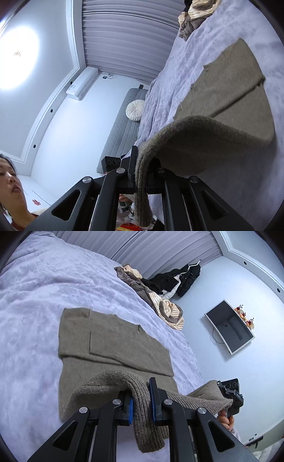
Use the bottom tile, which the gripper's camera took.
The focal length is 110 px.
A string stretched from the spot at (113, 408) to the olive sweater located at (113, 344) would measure 27.1cm.
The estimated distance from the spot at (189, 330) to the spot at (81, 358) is 169.5cm.
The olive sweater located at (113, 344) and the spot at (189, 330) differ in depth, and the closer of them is the olive sweater located at (113, 344).
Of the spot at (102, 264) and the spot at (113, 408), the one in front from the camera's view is the spot at (113, 408).
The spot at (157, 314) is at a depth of 74.6cm.
